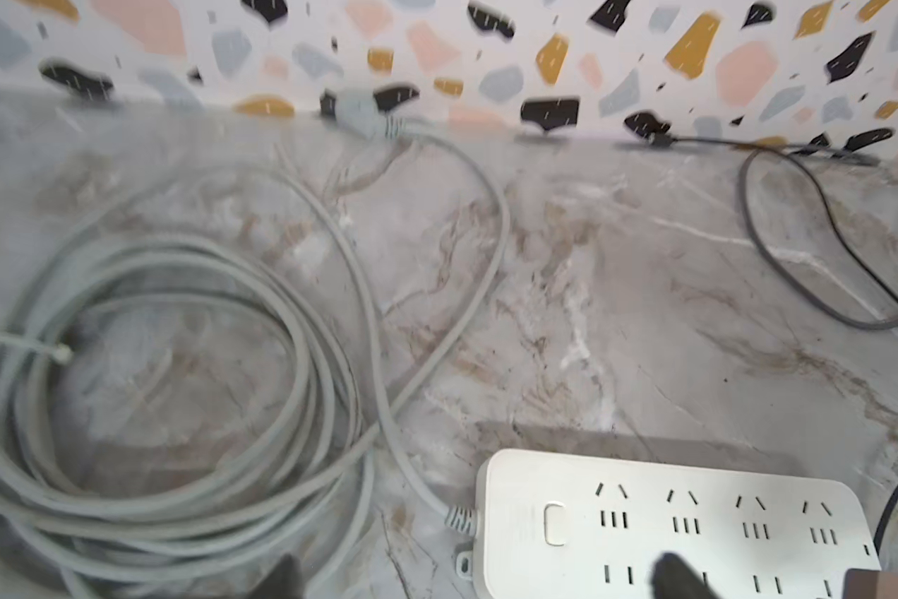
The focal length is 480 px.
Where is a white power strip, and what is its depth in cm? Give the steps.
Location: (579, 520)
Edges: (480, 526), (878, 562)
Apparent size = sqrt((878 - 480)^2 + (562 - 526)^2) = 400 px
True size ≈ 23.1 cm
Depth = focal length * true size / apparent size = 480 * 23.1 / 400 = 27.7 cm
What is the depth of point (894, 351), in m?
0.384
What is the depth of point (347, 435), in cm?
28.8
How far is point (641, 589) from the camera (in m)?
0.248
